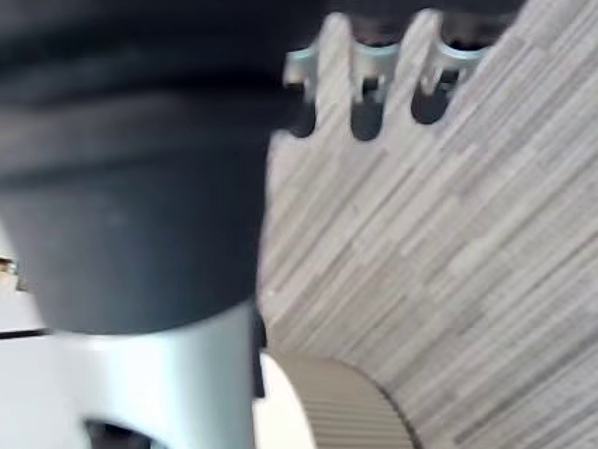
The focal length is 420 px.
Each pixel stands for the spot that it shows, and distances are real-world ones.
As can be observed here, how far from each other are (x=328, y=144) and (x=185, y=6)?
1205 millimetres

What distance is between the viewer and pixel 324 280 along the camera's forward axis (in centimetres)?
108.0

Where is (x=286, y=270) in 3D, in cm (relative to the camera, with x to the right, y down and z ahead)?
(-3.6, 13.4, 124.0)

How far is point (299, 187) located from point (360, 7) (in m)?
1.236

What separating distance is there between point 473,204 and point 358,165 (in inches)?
14.38

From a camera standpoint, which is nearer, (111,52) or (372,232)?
(111,52)

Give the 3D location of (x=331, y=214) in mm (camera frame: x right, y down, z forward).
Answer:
(87, -28, 1128)

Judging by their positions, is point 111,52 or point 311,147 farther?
point 311,147

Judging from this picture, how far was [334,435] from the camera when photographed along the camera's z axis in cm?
61.1

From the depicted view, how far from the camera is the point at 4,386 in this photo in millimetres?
1016

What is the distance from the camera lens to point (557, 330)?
0.615 meters

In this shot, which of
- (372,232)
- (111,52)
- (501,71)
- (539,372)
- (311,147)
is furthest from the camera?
(311,147)

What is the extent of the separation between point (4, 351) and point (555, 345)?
1233 millimetres

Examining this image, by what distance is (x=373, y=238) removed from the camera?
3.203 ft

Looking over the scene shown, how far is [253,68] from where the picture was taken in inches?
1.92

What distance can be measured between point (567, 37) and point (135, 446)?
0.891m

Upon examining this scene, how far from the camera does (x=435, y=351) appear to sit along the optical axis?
76.7 cm

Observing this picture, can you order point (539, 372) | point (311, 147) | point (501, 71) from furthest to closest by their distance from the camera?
point (311, 147)
point (501, 71)
point (539, 372)

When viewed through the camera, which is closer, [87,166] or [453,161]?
[87,166]

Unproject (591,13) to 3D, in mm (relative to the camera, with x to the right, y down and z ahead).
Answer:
(484, -349, 703)

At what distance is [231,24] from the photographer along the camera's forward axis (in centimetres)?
4.5

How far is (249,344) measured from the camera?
65 mm

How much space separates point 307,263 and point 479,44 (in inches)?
41.68
